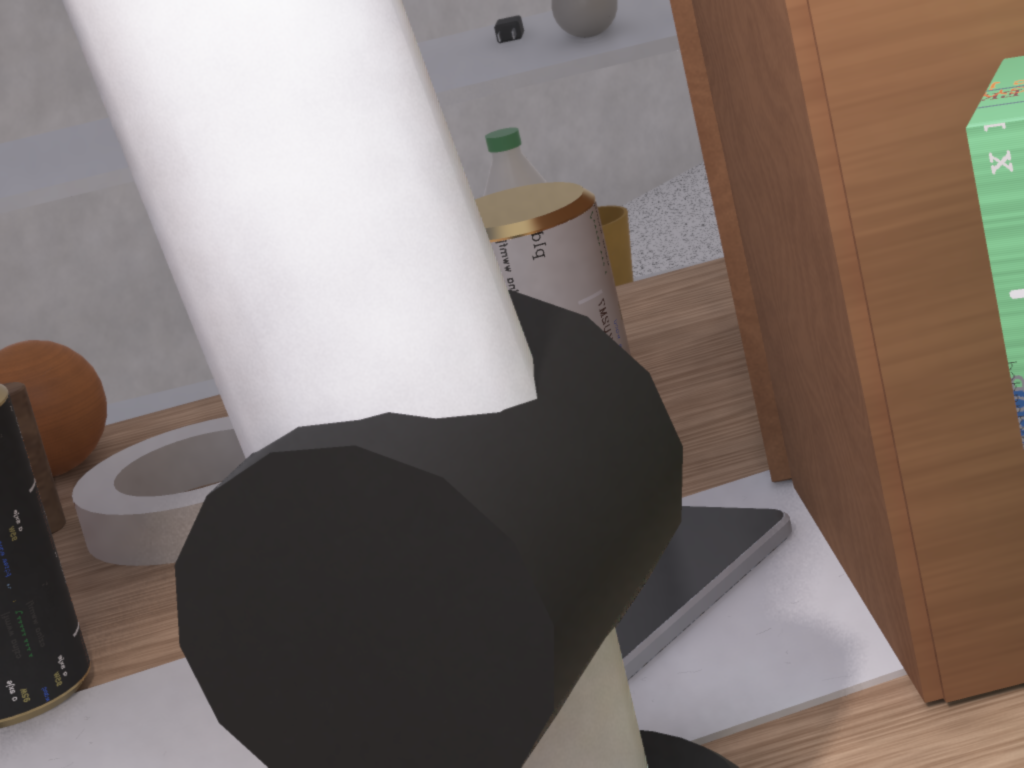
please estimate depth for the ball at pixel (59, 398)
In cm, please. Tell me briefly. Estimated at 125.7 cm.
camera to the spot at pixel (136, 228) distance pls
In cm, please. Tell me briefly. Approximately 410.1 cm.
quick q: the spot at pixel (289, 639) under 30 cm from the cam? No
